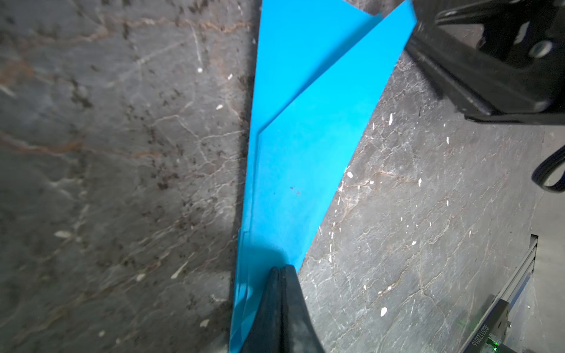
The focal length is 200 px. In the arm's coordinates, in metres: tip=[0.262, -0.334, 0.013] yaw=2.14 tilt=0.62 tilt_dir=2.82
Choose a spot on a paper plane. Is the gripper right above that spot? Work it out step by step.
Paper plane: pixel (293, 146)
Spot straight below the gripper: (276, 276)
Gap right in the image ≈ 0.006 m
Gap up in the image ≈ 0.060 m
Image right, in the arm's axes = (cos(yaw), sin(yaw)) = (cos(2.14), sin(2.14)) = (-0.539, 0.842)
Image up, in the arm's axes = (-sin(yaw), cos(yaw)) = (-0.842, -0.539)
Move = gap right × image right + gap up × image up = 0.006 × (-0.539, 0.842) + 0.060 × (-0.842, -0.539) = (-0.054, -0.027) m
Goal = tip + move = (0.262, -0.334) + (-0.054, -0.027) = (0.208, -0.361) m
Length of the move = √((-0.054)² + (-0.027)²) = 0.060 m
Lined up (within 0.02 m)? 0.060 ≥ 0.02, so no
